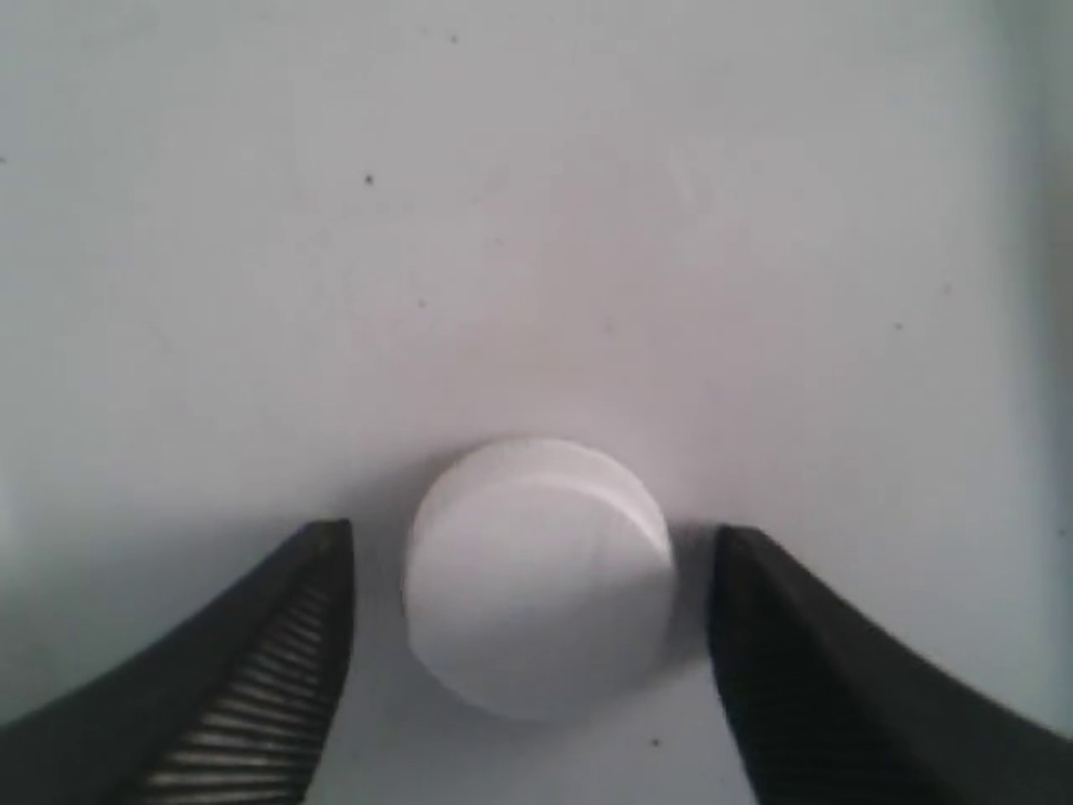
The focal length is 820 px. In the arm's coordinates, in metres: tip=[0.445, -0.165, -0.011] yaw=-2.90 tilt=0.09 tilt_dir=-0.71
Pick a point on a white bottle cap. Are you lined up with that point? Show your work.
White bottle cap: at (537, 579)
Spot straight below the gripper: (545, 585)
Gap right in the picture ~ 0.000 m
Gap up in the picture ~ 0.007 m
Picture right, in the arm's axes = (cos(yaw), sin(yaw)) = (cos(-2.90), sin(-2.90)) = (-0.971, -0.239)
Picture up, in the arm's axes = (-sin(yaw), cos(yaw)) = (0.239, -0.971)
Move = gap right * picture right + gap up * picture up = 0.000 * (-0.971, -0.239) + 0.007 * (0.239, -0.971) = (0.002, -0.007) m
New position = tip + move = (0.445, -0.165) + (0.002, -0.007) = (0.447, -0.172) m
Distance to move = sqrt(0.002**2 + (-0.007)**2) = 0.007 m
Lined up (within 0.02 m)? 0.007 < 0.02, so yes
